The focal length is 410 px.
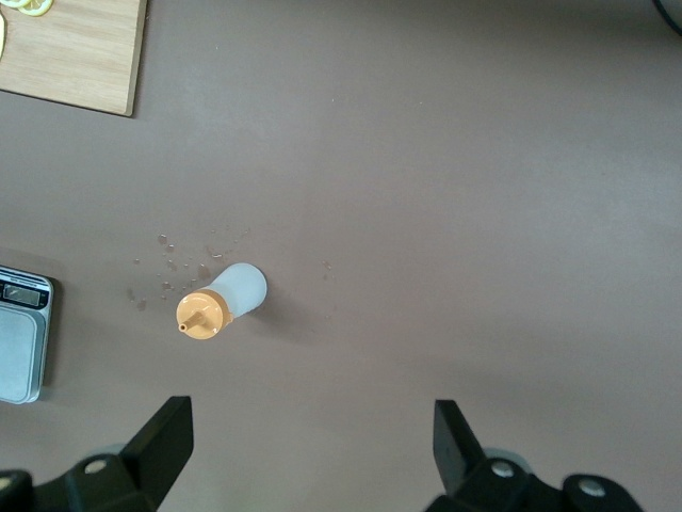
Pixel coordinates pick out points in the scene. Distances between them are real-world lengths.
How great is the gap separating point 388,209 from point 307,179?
0.121 m

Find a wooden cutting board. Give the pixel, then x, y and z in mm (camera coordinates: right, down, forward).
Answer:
(75, 53), at (-372, -283, 566)

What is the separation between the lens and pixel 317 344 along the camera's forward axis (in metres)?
0.611

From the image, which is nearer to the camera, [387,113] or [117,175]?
[387,113]

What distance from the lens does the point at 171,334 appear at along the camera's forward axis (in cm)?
62.6

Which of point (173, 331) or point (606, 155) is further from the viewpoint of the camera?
point (173, 331)

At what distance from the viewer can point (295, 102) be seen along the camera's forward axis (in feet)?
1.855

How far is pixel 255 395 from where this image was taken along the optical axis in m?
0.630

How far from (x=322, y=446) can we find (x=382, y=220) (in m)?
0.358

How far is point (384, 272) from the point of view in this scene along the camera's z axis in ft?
1.933

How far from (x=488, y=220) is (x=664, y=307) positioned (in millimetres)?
274

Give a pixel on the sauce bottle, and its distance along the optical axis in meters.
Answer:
(222, 304), 0.451 meters

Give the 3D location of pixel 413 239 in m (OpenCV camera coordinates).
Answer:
(0.099, -0.026, 0.580)

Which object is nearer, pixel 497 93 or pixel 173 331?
pixel 497 93

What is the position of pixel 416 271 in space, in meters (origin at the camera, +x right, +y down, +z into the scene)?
(0.103, 0.019, 0.586)

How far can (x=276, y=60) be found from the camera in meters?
0.559

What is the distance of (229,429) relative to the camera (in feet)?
2.103

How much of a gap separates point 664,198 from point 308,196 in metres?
0.481

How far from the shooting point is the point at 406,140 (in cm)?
56.2
